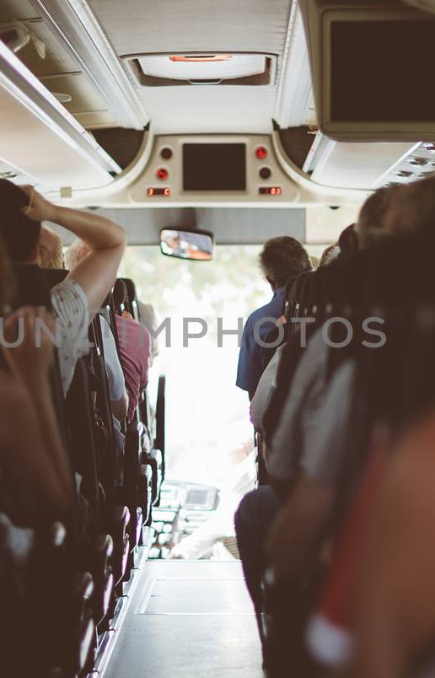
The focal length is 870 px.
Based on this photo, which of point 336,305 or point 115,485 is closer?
point 336,305

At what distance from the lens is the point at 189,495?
8664 millimetres

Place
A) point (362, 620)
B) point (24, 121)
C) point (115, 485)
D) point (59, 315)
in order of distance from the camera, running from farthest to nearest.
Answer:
point (24, 121), point (115, 485), point (59, 315), point (362, 620)

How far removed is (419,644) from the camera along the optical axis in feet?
3.79

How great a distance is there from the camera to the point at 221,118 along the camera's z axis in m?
7.85

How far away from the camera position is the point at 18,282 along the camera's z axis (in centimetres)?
266

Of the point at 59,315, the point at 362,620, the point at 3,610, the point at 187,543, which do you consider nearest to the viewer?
the point at 362,620

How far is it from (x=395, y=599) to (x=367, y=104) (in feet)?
10.0

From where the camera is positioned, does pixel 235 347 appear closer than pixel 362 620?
No

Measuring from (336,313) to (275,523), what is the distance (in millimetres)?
575

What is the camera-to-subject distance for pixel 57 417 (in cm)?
259

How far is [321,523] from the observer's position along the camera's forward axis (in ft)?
5.89

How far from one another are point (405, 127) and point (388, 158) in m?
2.56

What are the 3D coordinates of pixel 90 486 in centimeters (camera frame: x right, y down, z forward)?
(-50, 58, 342)

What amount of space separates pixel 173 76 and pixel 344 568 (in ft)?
19.0

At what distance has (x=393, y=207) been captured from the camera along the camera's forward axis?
2.45 metres

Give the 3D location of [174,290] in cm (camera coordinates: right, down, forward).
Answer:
(-41, -46, 824)

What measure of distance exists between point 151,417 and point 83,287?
164 inches

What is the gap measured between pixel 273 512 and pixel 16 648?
1.33 meters

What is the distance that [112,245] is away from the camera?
3.42m

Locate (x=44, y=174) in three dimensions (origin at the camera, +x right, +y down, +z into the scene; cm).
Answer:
(-148, -140, 741)

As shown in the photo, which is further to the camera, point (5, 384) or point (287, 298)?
point (287, 298)

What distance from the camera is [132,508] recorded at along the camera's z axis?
5.03m
